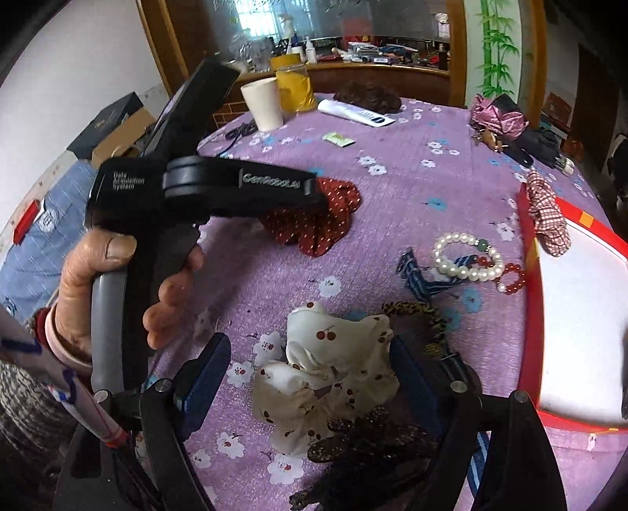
the blue striped bow @ (415, 276) → the white cherry-print scrunchie @ (330, 376) length (mm): 99
the surface at (463, 133) → the surface at (453, 121) length (mm): 63
the surface at (359, 304) → the surface at (225, 158) length (mm): 133
the surface at (340, 182) → the surface at (397, 173) length (mm): 96
the white cherry-print scrunchie @ (330, 376) depth from viewpoint (mm): 110
